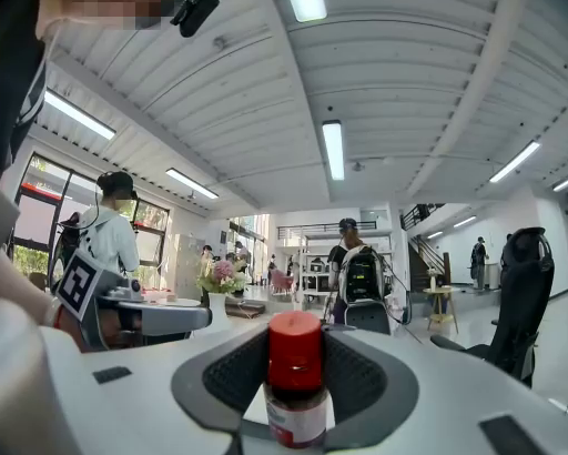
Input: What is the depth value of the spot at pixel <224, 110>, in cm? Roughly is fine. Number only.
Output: 186
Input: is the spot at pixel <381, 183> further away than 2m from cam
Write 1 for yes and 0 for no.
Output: 1
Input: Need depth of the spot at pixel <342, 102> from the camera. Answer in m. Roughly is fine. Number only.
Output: 1.68
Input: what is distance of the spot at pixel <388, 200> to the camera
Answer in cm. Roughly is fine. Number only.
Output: 357
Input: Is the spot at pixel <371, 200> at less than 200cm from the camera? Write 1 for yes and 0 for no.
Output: 0
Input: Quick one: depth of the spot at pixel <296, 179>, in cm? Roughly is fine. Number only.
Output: 344
